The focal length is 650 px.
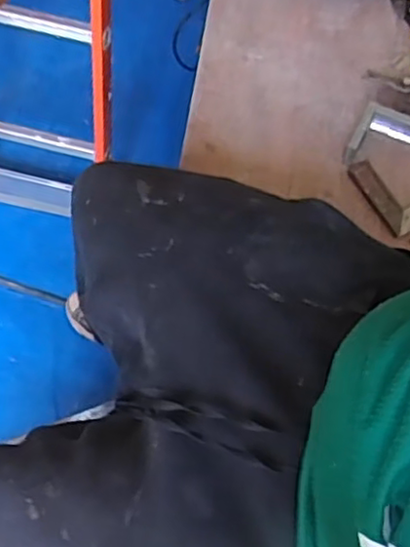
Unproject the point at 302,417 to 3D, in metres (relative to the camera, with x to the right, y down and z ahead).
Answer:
(0.077, 0.114, 0.506)

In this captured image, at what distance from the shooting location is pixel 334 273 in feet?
1.927

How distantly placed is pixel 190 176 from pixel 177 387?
0.226 m

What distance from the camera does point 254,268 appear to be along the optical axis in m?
0.595

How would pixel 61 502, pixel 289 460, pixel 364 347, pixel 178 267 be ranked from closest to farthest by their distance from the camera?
pixel 364 347, pixel 289 460, pixel 61 502, pixel 178 267

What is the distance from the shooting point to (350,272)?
1.920 feet

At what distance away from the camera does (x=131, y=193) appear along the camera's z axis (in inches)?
26.28

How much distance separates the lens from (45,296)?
1.439 metres

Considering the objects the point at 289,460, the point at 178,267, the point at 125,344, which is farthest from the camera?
the point at 125,344

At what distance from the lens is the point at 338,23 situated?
0.862 m

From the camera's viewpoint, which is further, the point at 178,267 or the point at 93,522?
the point at 178,267

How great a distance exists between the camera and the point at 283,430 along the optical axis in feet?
1.648

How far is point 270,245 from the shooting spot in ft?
1.995

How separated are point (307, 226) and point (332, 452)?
0.262 meters

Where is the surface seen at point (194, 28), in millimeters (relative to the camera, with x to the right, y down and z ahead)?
(-19, -446, 1213)

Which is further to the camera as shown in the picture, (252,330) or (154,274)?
(154,274)

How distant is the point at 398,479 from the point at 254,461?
0.534 ft

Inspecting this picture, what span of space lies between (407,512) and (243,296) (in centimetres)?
26.9

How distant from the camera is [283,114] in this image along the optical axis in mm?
815

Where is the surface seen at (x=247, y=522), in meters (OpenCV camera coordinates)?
(0.034, 0.194, 0.498)

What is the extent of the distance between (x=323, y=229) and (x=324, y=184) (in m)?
0.169

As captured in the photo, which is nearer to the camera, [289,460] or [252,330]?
[289,460]

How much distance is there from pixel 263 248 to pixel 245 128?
0.824ft
